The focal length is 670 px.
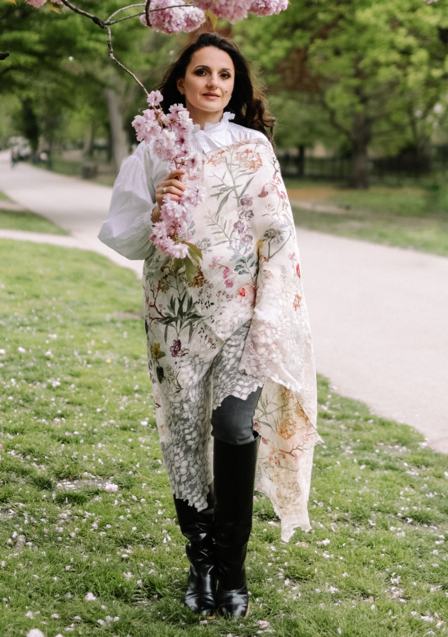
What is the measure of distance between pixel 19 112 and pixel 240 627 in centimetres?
4998

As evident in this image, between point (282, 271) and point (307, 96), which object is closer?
point (282, 271)

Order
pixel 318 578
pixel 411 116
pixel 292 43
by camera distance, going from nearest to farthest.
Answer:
1. pixel 318 578
2. pixel 292 43
3. pixel 411 116

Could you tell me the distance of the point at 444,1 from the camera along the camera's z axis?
45.3 ft

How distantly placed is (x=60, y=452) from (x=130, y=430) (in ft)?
2.00

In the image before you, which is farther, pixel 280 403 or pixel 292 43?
pixel 292 43

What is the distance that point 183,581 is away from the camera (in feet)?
9.43

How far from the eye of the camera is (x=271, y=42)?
18250 mm

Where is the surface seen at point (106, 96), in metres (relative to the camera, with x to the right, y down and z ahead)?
(-3.85, -7.27, 22.08)

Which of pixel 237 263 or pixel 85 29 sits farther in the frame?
pixel 85 29

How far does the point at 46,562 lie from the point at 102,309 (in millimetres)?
5363

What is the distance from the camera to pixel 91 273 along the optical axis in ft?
33.7

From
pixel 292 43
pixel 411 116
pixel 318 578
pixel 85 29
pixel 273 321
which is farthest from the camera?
pixel 411 116

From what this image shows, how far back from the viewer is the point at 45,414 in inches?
184

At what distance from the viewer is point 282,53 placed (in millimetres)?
17969

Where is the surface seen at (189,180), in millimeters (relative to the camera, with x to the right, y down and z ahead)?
(-121, -486, 2383)

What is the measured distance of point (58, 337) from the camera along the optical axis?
675cm

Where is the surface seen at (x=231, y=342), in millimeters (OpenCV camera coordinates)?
(26, 90, 2486)

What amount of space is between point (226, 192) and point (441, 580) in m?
1.98

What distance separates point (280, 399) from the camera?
8.91ft

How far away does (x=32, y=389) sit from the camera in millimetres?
5117

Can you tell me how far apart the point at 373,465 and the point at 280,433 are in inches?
72.6

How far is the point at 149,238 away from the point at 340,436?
2.97m
